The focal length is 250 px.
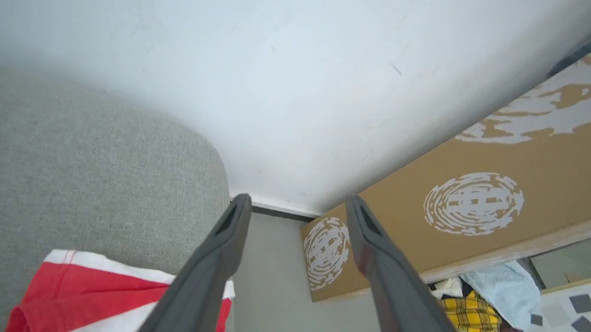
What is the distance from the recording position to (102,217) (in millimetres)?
238

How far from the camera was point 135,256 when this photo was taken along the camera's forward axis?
237mm

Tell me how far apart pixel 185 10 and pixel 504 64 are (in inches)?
22.97

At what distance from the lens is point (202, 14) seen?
33.7cm

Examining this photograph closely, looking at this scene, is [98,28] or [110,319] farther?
[98,28]

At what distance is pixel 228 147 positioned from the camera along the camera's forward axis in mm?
565

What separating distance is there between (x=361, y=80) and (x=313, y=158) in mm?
247

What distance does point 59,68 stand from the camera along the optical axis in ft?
1.198

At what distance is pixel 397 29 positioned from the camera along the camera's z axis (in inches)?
15.39

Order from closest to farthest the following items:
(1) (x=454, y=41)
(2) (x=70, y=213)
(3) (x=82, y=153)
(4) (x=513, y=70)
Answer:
(2) (x=70, y=213) < (3) (x=82, y=153) < (1) (x=454, y=41) < (4) (x=513, y=70)

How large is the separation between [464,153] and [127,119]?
0.578 meters

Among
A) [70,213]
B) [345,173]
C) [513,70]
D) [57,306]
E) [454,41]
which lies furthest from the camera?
[345,173]

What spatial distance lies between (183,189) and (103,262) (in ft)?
0.459

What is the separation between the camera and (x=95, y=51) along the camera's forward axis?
0.354 meters

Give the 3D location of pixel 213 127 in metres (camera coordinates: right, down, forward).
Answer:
(-0.169, -0.078, 0.509)

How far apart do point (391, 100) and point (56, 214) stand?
1.779 feet

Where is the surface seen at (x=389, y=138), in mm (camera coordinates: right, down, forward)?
(236, -69, 624)

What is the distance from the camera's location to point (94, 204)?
0.240 m

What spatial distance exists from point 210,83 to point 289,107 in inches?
5.93

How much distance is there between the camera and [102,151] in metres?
0.276

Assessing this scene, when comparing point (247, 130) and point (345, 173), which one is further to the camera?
point (345, 173)

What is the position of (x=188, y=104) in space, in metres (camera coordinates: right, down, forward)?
(-0.194, -0.112, 0.453)
